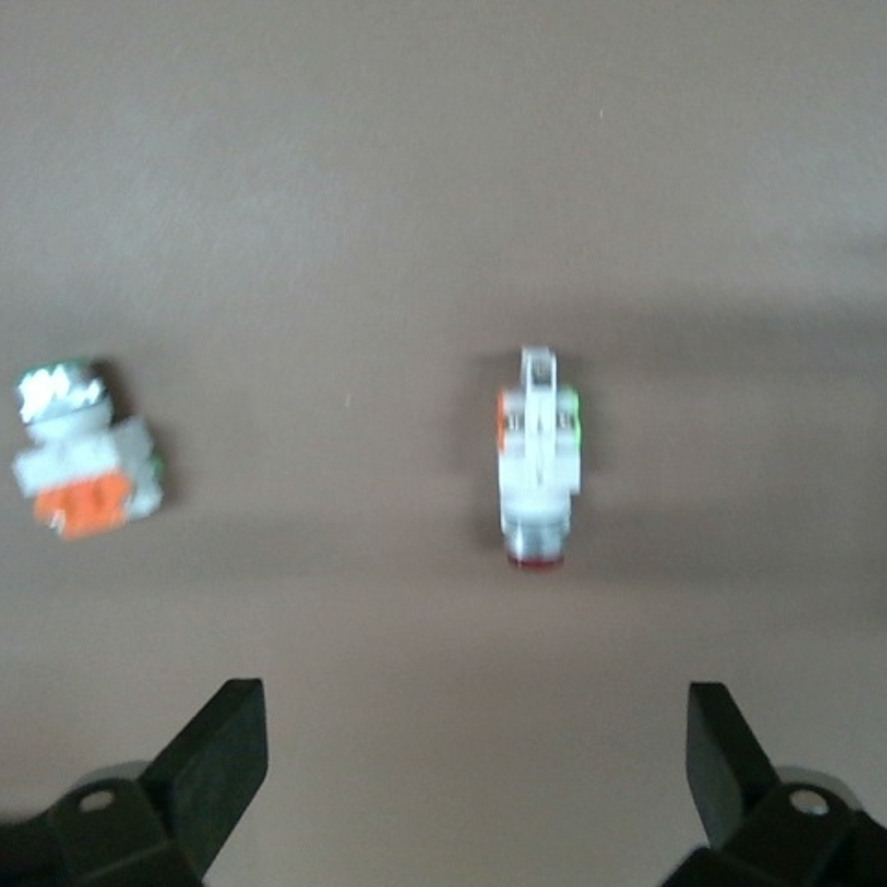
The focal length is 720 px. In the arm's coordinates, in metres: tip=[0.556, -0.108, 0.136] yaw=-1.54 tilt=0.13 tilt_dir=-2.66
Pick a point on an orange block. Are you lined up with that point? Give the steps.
Orange block: at (87, 466)
Going straight down, the gripper lands at: (478, 529)
Error right in the image ≈ -0.145 m
Error up in the image ≈ 0.038 m
Image right, in the arm's axes = (cos(yaw), sin(yaw)) = (cos(-1.54), sin(-1.54)) = (0.031, -1.000)
Image up, in the arm's axes = (-sin(yaw), cos(yaw)) = (1.000, 0.031)
Move = error right × image right + error up × image up = -0.145 × (0.031, -1.000) + 0.038 × (1.000, 0.031) = (0.034, 0.146) m
Target = tip + move = (0.556, -0.108) + (0.034, 0.146) = (0.590, 0.038) m
Length of the move = √(0.034² + 0.146²) = 0.150 m
Lined up (within 0.02 m)? 0.150 ≥ 0.02, so no
